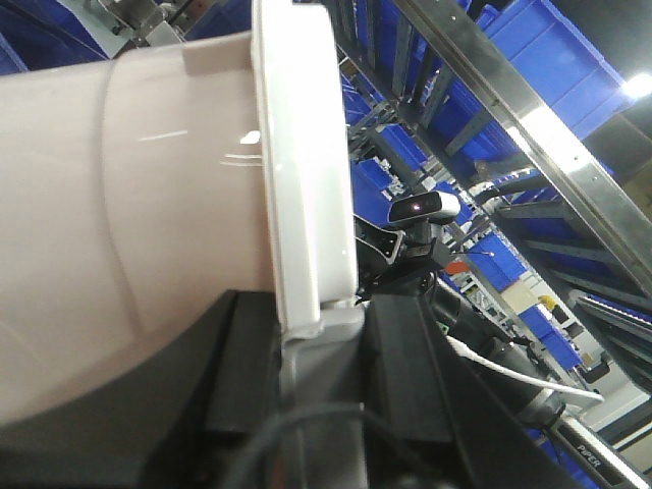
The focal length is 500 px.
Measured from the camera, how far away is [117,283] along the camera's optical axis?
0.109 m

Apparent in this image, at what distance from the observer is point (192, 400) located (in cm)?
7.0

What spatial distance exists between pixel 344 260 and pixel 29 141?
7.6 cm

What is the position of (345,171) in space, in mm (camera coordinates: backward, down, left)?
(-100, -10, -6)

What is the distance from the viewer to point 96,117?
0.368ft

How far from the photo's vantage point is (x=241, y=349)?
8.6cm

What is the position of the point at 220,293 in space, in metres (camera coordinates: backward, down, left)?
(-0.109, 0.016, 0.020)

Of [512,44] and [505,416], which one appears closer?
[505,416]

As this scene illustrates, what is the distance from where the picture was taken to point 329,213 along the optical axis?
0.097 metres

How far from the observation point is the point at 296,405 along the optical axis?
0.325ft

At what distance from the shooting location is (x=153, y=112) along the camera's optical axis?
111mm

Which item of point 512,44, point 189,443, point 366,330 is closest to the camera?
point 189,443

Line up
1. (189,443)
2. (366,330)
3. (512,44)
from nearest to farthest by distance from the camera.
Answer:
(189,443), (366,330), (512,44)

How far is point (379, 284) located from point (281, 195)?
1.280 ft

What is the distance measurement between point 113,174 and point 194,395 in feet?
0.185

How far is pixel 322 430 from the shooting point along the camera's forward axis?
10.0 centimetres

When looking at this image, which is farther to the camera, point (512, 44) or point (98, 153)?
point (512, 44)

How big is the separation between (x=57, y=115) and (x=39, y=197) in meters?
0.019

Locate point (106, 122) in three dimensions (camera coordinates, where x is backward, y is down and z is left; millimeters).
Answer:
(-111, -22, 45)

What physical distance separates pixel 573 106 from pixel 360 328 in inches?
42.12

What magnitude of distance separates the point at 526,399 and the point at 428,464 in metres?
0.567

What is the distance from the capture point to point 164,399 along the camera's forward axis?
69 mm

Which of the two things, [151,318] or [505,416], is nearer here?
[505,416]
